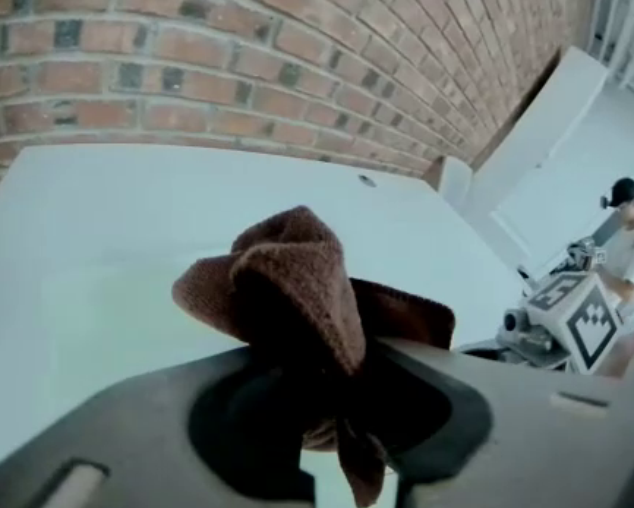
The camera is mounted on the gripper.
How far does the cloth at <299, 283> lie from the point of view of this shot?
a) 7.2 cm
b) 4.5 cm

a

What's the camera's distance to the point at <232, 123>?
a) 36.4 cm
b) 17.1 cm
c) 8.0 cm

a

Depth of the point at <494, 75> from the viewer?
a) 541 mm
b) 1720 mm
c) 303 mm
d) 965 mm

a

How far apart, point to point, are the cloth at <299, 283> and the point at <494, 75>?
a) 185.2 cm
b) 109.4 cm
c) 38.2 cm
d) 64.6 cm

b

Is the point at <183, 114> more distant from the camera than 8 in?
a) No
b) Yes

b

